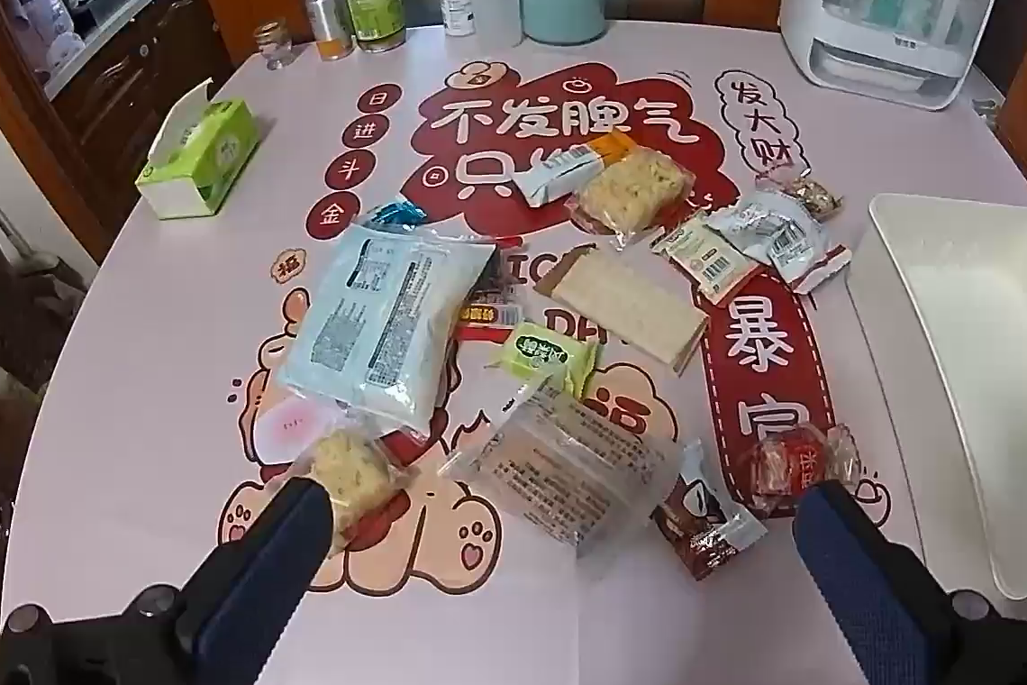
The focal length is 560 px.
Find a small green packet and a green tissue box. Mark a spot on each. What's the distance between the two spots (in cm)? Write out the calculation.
Small green packet: pixel (533, 352), depth ≈ 38.5 cm
Green tissue box: pixel (203, 145), depth ≈ 47.1 cm
Offset in the image plane ≈ 40.9 cm
Depth offset = 47.1 - 38.5 = 8.6 cm
Straight-line distance = sqrt(offset in the image plane^2 + depth offset^2) = sqrt(40.9^2 + 8.6^2) = 41.8 cm
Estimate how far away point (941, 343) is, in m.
0.39
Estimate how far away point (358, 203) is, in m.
0.50
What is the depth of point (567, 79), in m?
0.61
